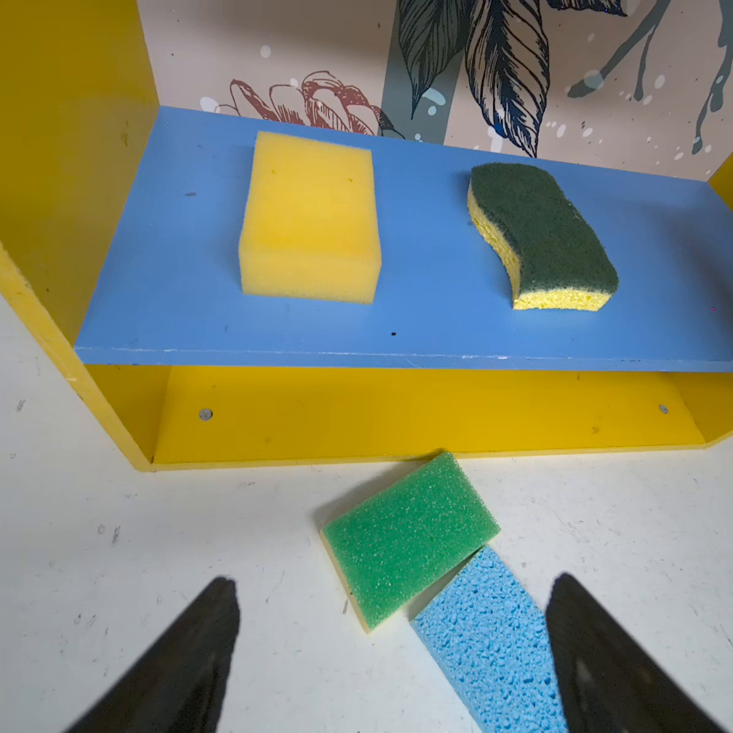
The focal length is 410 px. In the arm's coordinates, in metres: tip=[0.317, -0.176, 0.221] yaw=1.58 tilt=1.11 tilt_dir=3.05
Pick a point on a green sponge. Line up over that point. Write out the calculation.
Green sponge: pixel (409, 539)
Going straight down, the gripper lands at: (318, 653)
Offset right in the picture ~ 0.056 m
Offset up in the picture ~ 0.061 m
Picture right, in the arm's axes = (cos(yaw), sin(yaw)) = (cos(1.58), sin(1.58)) = (-0.009, 1.000)
Picture up, in the arm's axes = (-sin(yaw), cos(yaw)) = (-1.000, -0.009)
Move = offset right * picture right + offset up * picture up = 0.056 * (-0.009, 1.000) + 0.061 * (-1.000, -0.009) = (-0.062, 0.055) m
Target = tip + move = (0.317, -0.176) + (-0.062, 0.055) = (0.255, -0.121) m
Distance to move = sqrt((-0.062)**2 + 0.055**2) = 0.083 m
Already lined up (within 0.02 m)? 0.083 >= 0.02, so no
